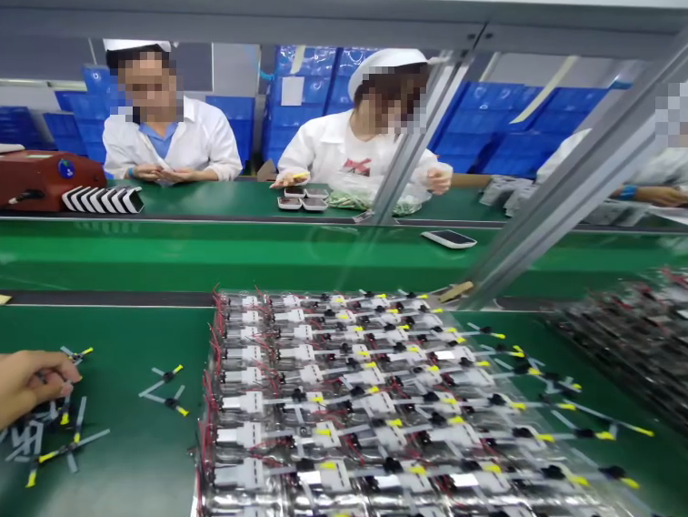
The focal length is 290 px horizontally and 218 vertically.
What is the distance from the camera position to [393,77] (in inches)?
30.17

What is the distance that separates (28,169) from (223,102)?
10.003 feet

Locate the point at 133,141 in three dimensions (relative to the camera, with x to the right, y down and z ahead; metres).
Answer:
(-0.749, -0.573, 0.842)

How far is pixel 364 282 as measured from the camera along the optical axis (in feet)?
3.412

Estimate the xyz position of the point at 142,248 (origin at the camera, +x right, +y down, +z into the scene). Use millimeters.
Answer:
(-788, -45, 963)

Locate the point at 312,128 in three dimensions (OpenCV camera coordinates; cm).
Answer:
(-10.6, -59.0, 97.6)

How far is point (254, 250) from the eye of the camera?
1244mm

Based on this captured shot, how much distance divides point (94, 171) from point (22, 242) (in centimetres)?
38.5

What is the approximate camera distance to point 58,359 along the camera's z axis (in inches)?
8.54

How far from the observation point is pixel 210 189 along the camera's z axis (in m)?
1.120

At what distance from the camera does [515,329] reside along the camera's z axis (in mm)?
590

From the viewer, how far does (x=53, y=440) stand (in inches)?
8.41

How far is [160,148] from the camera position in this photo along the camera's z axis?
890mm

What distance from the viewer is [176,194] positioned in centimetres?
88.0

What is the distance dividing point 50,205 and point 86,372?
0.581 metres

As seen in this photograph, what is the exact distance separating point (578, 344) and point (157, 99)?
3.707ft
